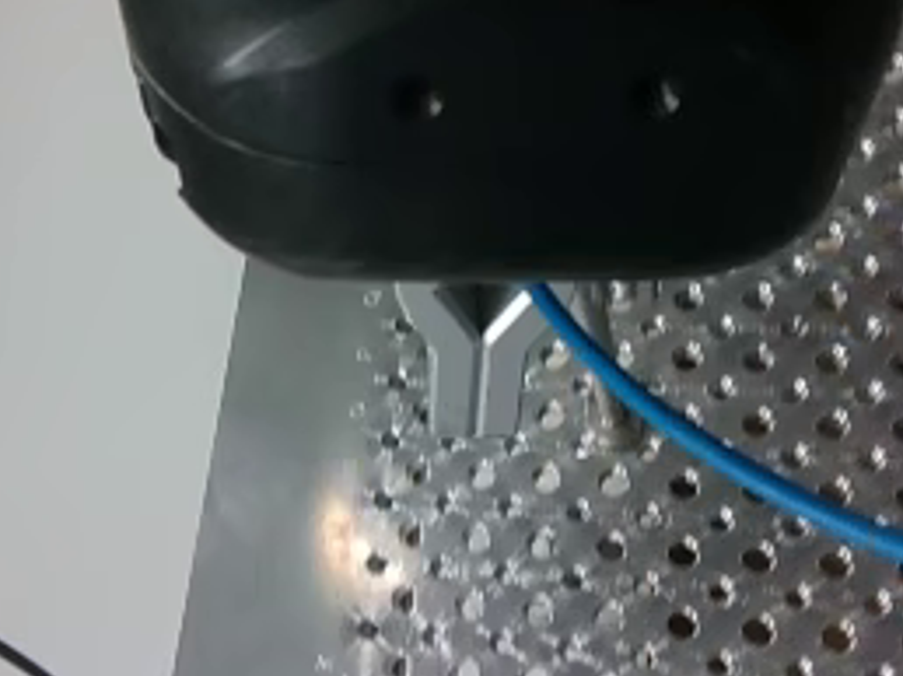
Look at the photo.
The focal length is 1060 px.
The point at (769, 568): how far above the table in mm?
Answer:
0 mm
